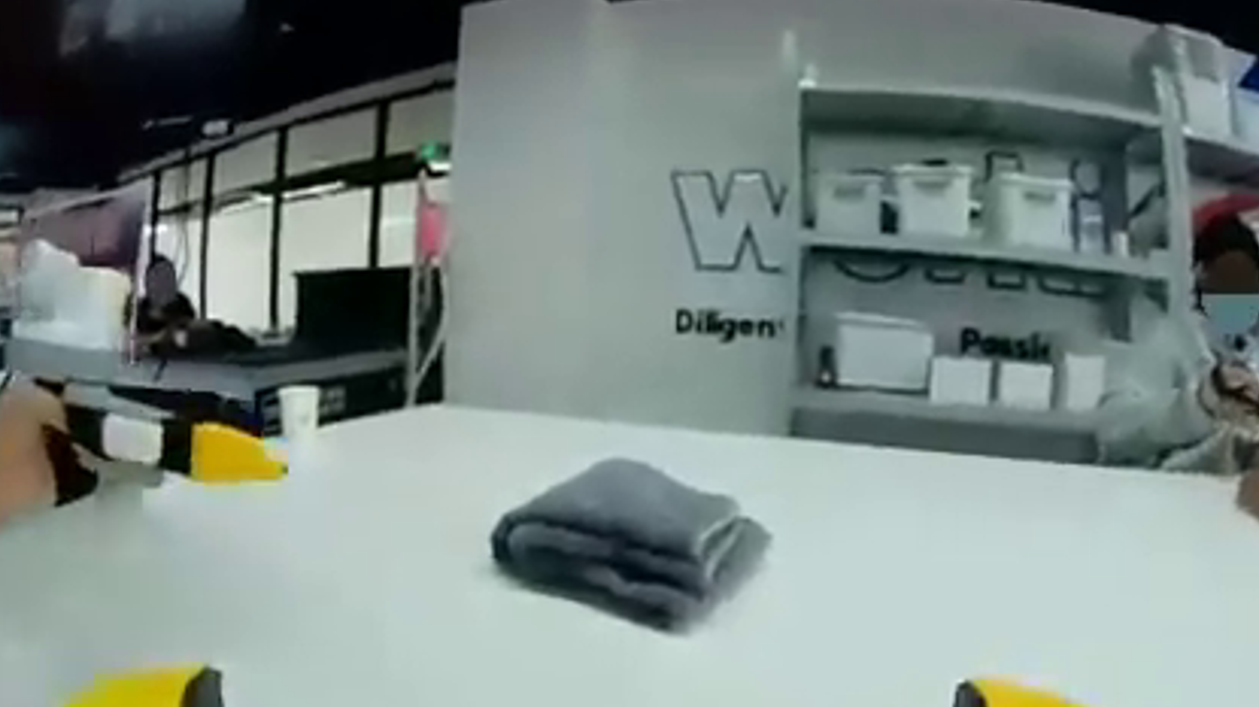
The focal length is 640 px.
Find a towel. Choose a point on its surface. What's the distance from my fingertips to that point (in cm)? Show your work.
Where the fingertips would meet: at (619, 654), depth ≈ 12.8 cm
Towel: at (629, 538), depth ≈ 46.6 cm
Forward = object depth - fingertip depth = 46.6 - 12.8 = 33.8 cm
Right of the fingertips ≈ 3.6 cm
Down from the fingertips ≈ 5.3 cm
Distance = sqrt(forward^2 + right^2 + down^2) = sqrt(33.8^2 + 3.6^2 + 5.3^2) = 34.4 cm
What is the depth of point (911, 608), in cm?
44.5
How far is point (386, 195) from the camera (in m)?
4.130
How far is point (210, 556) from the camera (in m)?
0.505
